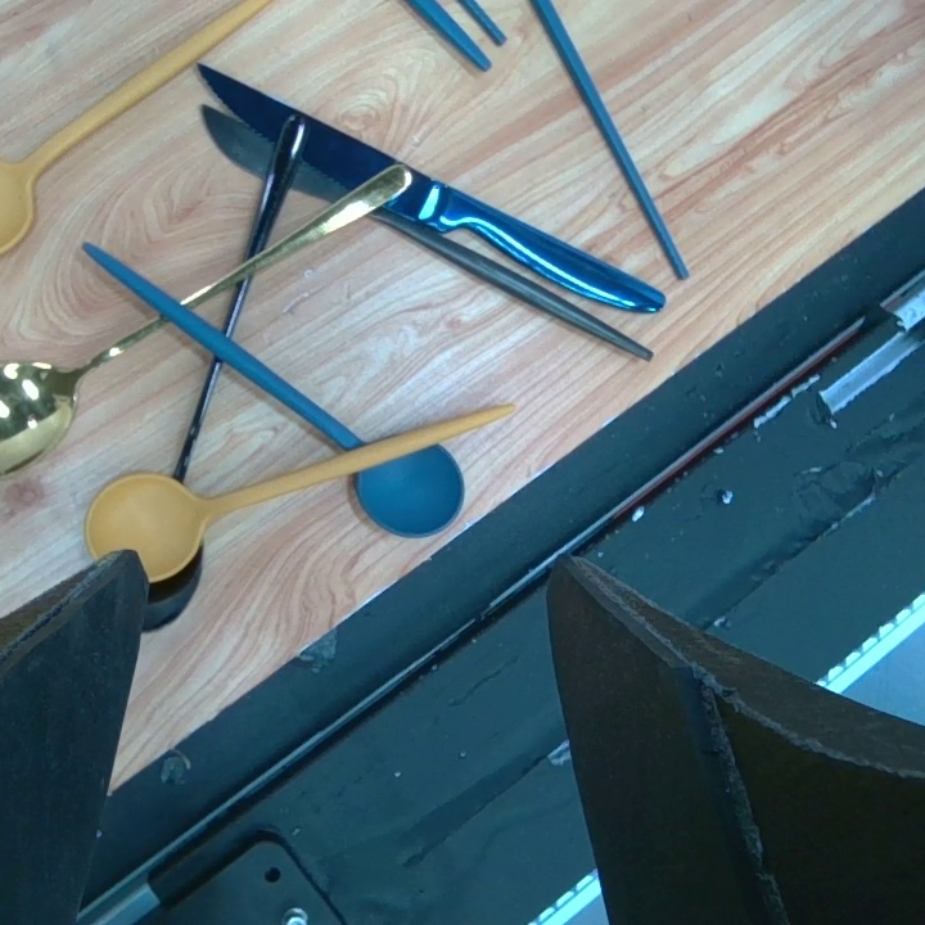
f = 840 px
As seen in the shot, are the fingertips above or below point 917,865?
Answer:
Above.
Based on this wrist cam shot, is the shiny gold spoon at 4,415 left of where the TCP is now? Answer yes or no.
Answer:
Yes.
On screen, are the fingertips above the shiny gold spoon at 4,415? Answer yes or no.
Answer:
No.
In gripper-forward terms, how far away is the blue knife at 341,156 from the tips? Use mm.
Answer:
233 mm.
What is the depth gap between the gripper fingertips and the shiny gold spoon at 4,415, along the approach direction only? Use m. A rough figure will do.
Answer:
0.12 m.
